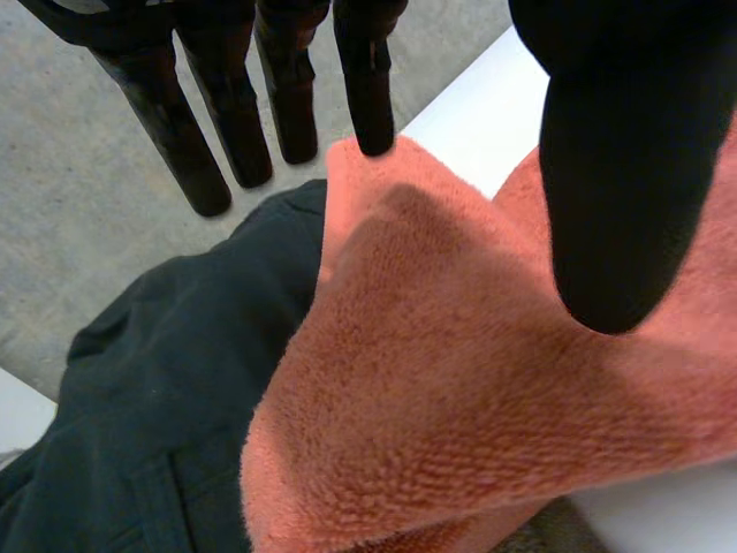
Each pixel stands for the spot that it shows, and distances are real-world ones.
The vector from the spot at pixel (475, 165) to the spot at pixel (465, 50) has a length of 380 mm.
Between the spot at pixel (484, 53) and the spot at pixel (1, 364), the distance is 729 mm.
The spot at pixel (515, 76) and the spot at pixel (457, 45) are 215 mm apart.
